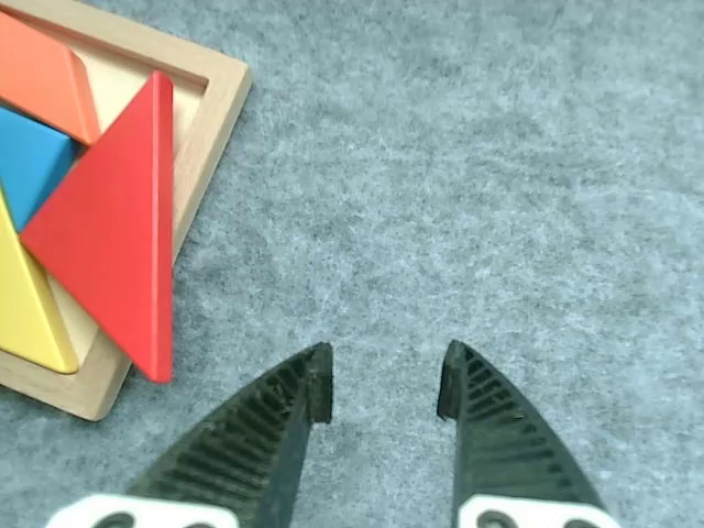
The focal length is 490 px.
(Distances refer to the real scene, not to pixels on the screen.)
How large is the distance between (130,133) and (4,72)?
0.182ft

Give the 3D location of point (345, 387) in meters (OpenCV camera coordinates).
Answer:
(-0.006, 0.038, 0.155)

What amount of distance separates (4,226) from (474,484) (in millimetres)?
153

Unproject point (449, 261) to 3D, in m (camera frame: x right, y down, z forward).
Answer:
(0.027, -0.001, 0.160)

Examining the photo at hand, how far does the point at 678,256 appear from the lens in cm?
15.9

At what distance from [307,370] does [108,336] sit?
7.5 cm

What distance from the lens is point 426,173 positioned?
164mm

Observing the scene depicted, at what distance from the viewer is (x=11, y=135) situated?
0.508 ft

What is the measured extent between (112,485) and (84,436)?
17 millimetres

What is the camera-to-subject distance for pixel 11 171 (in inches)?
6.04

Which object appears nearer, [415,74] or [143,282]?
[143,282]

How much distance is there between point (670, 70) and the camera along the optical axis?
0.17 meters

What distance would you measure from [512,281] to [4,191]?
16.0 centimetres

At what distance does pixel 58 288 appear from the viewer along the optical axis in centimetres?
15.5

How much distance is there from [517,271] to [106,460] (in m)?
0.14

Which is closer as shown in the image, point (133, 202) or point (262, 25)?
point (133, 202)

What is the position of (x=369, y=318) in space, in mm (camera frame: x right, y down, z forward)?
(1, 17, 157)

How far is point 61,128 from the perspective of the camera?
0.511ft

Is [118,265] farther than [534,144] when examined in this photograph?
No

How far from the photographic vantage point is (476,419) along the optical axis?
9.6 centimetres

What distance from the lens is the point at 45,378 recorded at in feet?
0.49
